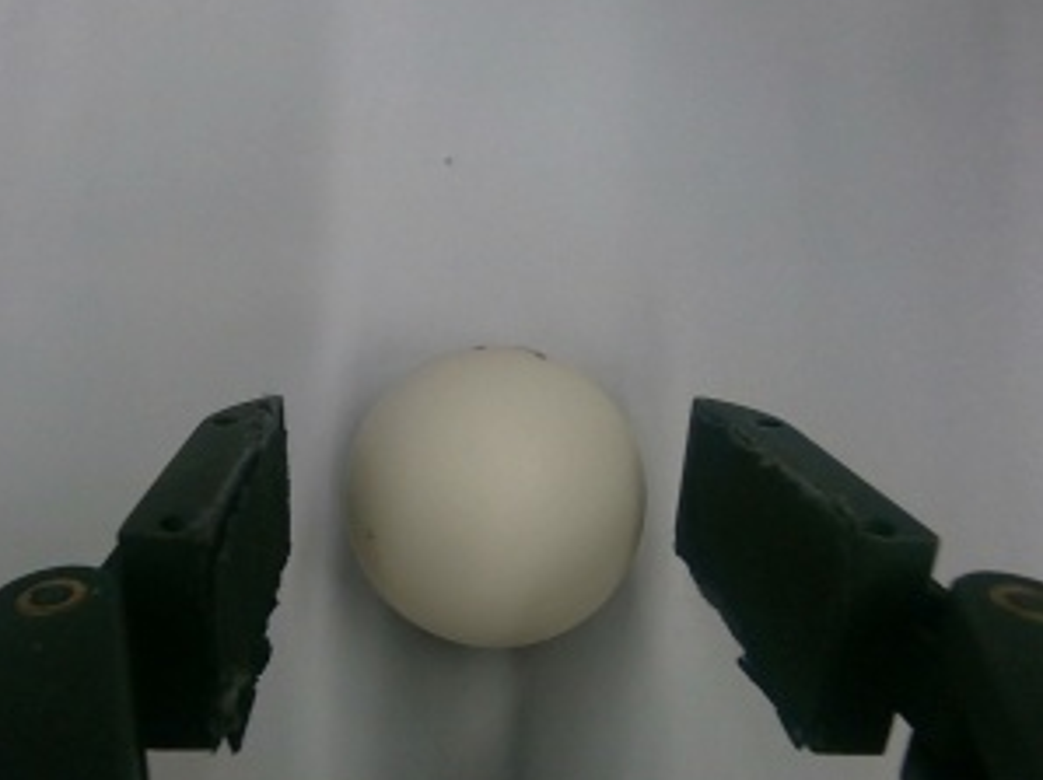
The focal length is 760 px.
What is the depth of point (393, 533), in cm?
9.1
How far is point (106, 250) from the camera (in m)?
0.14
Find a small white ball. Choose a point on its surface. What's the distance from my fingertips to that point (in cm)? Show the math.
Where the fingertips would meet: at (484, 456), depth ≈ 11.4 cm
Small white ball: at (495, 498), depth ≈ 8.7 cm
Ahead = object depth − fingertip depth = 8.7 − 11.4 = -2.7 cm
Right of the fingertips ≈ -0.1 cm
Down from the fingertips ≈ 0.3 cm
Distance = √(ahead² + right² + down²) = √((-2.7)² + (-0.1)² + 0.3²) = 2.7 cm
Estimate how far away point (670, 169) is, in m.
0.13
